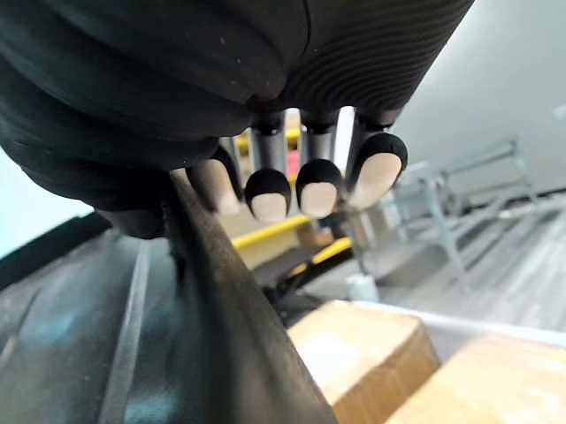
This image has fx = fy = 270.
Query: Pixel (237,202) and pixel (202,269): distance, in m?
Result: 0.047 m.
Query: the depth at pixel (290,370), in m?
Result: 0.068 m.
Query: If you stretched a string from pixel (290,370) straight to pixel (325,91), how long would it be, in m?
Result: 0.081 m.
Query: Straight-line distance, pixel (539,300) to pixel (225,410), in m?
Result: 1.372 m.
